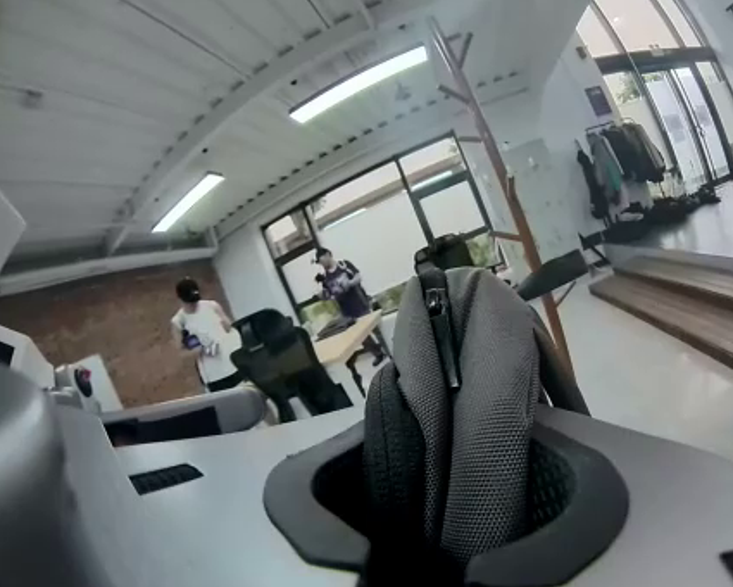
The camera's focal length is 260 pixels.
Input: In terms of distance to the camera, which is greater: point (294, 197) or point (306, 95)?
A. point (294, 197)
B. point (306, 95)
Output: A
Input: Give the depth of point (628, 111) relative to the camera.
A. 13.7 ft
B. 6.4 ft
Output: B
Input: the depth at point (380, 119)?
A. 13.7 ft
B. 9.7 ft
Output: B
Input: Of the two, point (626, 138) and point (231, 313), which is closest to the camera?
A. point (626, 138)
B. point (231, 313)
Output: A
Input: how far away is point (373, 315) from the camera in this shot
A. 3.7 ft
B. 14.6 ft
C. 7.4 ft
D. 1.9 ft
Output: C
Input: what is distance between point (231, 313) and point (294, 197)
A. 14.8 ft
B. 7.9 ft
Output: B
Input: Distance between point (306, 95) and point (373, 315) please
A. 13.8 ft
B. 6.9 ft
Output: B
